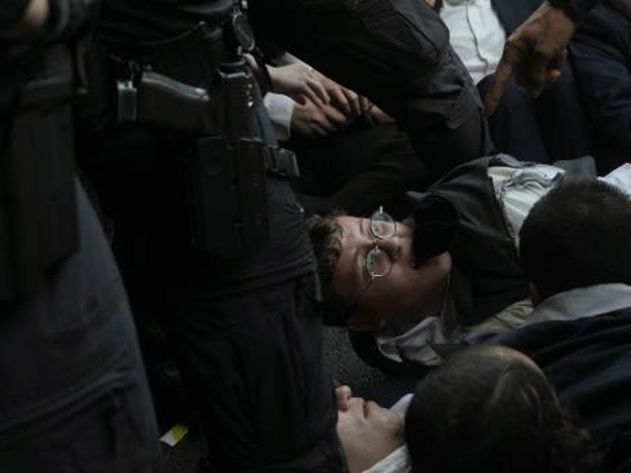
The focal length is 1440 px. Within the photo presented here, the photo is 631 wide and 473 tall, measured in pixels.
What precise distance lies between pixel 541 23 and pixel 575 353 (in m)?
0.63

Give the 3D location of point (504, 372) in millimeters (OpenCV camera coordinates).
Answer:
(308, 220, 2344)

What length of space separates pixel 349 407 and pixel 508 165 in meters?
0.78

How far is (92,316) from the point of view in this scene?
5.21ft

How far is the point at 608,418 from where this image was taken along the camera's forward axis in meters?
2.46

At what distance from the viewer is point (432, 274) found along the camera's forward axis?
3310 mm

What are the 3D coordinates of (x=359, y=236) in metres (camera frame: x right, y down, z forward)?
(0.10, 0.00, 3.29)

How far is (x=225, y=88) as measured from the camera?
6.93 ft

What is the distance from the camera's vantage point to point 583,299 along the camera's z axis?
9.10 feet

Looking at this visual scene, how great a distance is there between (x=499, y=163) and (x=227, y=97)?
1417mm

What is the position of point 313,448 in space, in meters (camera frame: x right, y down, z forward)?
(0.00, 0.33, 2.31)

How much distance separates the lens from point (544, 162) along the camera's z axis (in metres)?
3.86

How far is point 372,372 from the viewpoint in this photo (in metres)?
3.69

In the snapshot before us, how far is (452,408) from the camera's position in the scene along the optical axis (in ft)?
7.53

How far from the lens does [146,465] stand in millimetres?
1638
